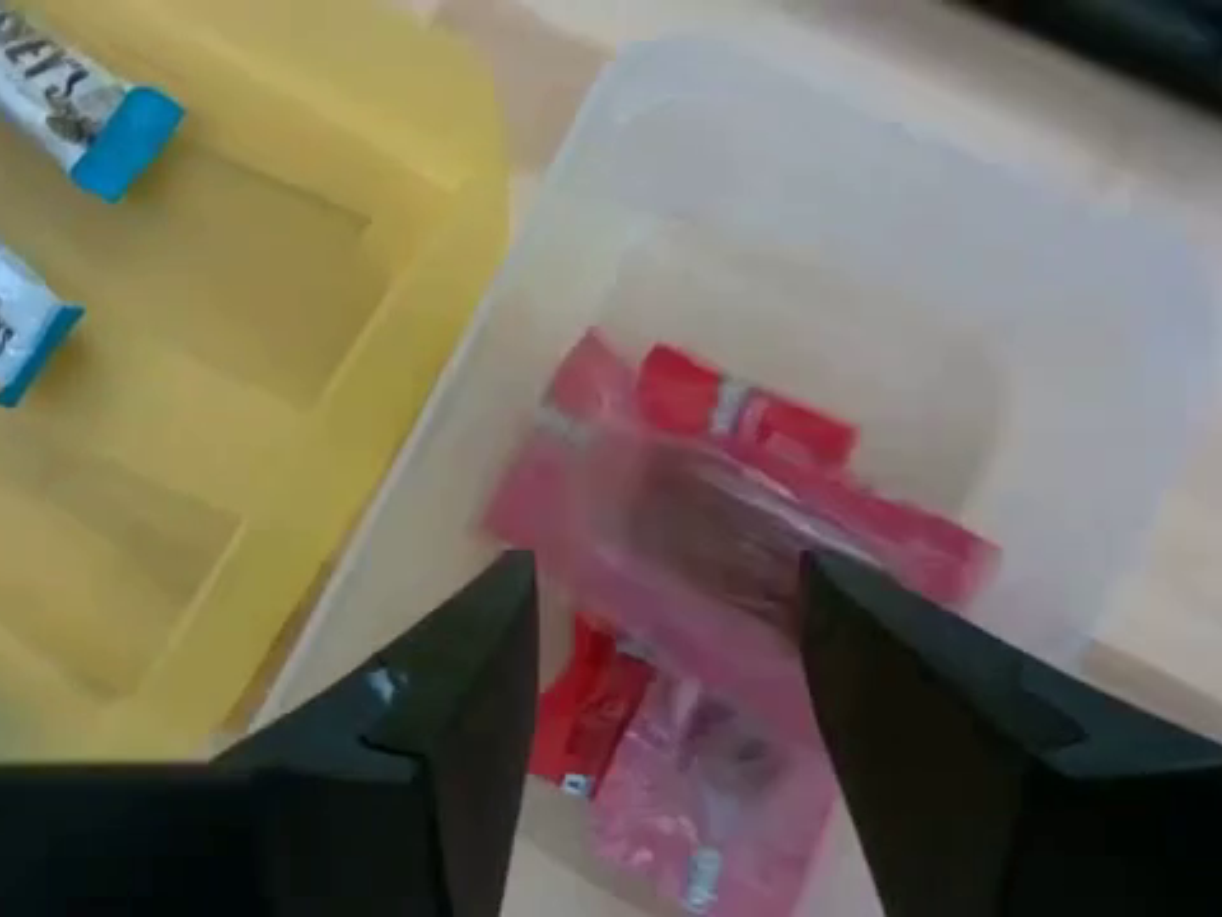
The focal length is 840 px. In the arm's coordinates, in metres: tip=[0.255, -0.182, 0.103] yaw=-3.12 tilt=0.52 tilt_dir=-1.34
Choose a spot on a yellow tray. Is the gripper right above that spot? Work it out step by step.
Yellow tray: at (70, 546)
Where the gripper would land: (696, 590)
Offset right in the image ≈ -0.171 m
Offset up in the image ≈ 0.010 m
Image right, in the arm's axes = (cos(yaw), sin(yaw)) = (cos(-3.12), sin(-3.12)) = (-1.000, -0.022)
Image up, in the arm's axes = (-sin(yaw), cos(yaw)) = (0.022, -1.000)
Move = offset right × image right + offset up × image up = -0.171 × (-1.000, -0.022) + 0.010 × (0.022, -1.000) = (0.171, -0.006) m
Goal = tip + move = (0.255, -0.182) + (0.171, -0.006) = (0.426, -0.188) m
Length of the move = √(0.171² + (-0.006)²) = 0.171 m
Lined up (within 0.02 m)? 0.171 ≥ 0.02, so no
